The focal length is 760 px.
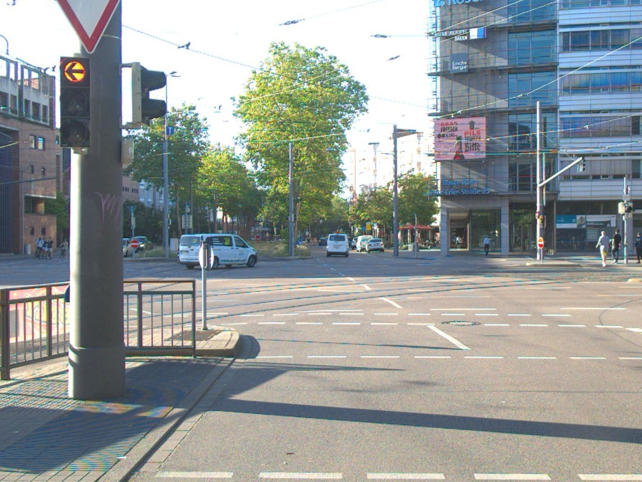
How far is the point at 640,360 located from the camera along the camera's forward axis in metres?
9.67

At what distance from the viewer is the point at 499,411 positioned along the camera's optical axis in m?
6.93

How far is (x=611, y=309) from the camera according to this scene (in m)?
16.6

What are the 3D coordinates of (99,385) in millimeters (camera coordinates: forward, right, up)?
(7428, -2117, -1321)

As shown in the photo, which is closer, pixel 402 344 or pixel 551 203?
pixel 402 344

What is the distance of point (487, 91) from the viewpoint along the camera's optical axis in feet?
206

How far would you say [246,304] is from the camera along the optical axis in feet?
61.6

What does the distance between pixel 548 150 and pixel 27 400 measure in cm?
5727

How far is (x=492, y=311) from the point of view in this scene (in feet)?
52.9

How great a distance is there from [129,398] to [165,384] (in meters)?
0.64

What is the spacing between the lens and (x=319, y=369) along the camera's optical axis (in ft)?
30.0

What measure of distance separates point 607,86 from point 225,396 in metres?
57.5

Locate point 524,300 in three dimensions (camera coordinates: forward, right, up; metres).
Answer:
(18.71, 5.09, -1.41)

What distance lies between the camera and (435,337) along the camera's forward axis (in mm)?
11928

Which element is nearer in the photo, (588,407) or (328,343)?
(588,407)

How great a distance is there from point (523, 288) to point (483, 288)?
1481 mm

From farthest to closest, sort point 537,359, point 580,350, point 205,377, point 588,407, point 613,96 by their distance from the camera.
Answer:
point 613,96 > point 580,350 > point 537,359 > point 205,377 > point 588,407

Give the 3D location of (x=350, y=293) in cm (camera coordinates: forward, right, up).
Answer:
(2234, 86, -146)

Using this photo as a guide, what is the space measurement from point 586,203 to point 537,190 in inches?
243

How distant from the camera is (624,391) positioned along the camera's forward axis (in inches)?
301

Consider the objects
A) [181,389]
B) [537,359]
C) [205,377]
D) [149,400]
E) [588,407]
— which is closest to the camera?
[588,407]

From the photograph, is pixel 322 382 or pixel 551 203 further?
pixel 551 203

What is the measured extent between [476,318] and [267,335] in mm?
4662
